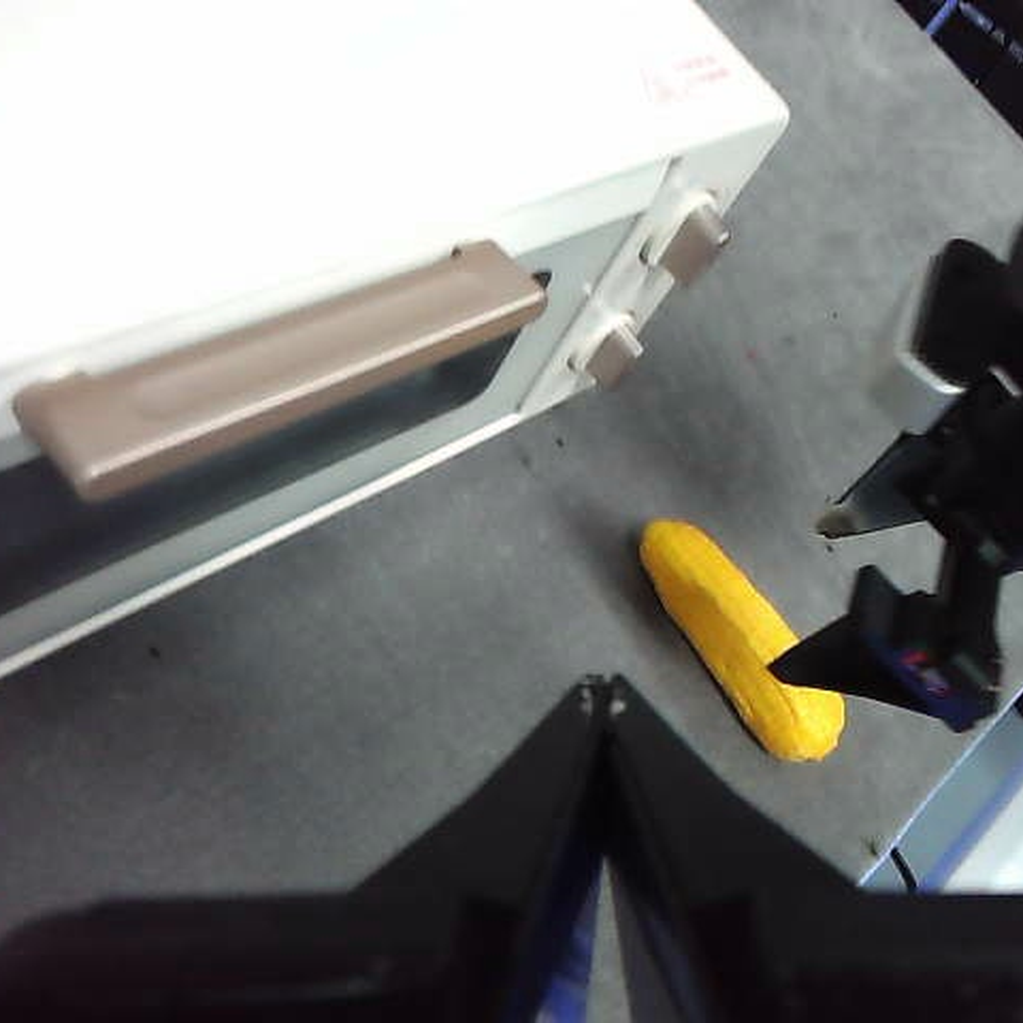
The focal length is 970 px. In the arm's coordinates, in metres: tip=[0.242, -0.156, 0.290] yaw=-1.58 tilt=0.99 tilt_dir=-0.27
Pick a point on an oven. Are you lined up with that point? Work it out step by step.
Oven: at (226, 128)
Going straight down, the gripper lands at: (317, 1007)
Error right in the picture: about -0.077 m
Error up in the picture: about 0.175 m
Picture right, in the arm's axes = (cos(yaw), sin(yaw)) = (cos(-1.58), sin(-1.58)) = (-0.009, -1.000)
Picture up, in the arm's axes = (-sin(yaw), cos(yaw)) = (1.000, -0.009)
Move = error right * picture right + error up * picture up = -0.077 * (-0.009, -1.000) + 0.175 * (1.000, -0.009) = (0.176, 0.075) m
Goal = tip + move = (0.242, -0.156) + (0.176, 0.075) = (0.418, -0.081) m
Distance to move = sqrt(0.176^2 + 0.075^2) = 0.191 m
Lined up (within 0.02 m)? 0.191 >= 0.02, so no
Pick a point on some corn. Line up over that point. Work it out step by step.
Corn: at (736, 636)
Going straight down, the gripper lands at: (317, 1007)
Error right in the picture: about 0.161 m
Error up in the picture: about 0.154 m
Picture right, in the arm's axes = (cos(yaw), sin(yaw)) = (cos(-1.58), sin(-1.58)) = (-0.009, -1.000)
Picture up, in the arm's axes = (-sin(yaw), cos(yaw)) = (1.000, -0.009)
Move = error right * picture right + error up * picture up = 0.161 * (-0.009, -1.000) + 0.154 * (1.000, -0.009) = (0.153, -0.162) m
Goal = tip + move = (0.242, -0.156) + (0.153, -0.162) = (0.395, -0.318) m
Distance to move = sqrt(0.153^2 + (-0.162)^2) = 0.223 m
Already lined up (within 0.02 m)? 0.223 >= 0.02, so no
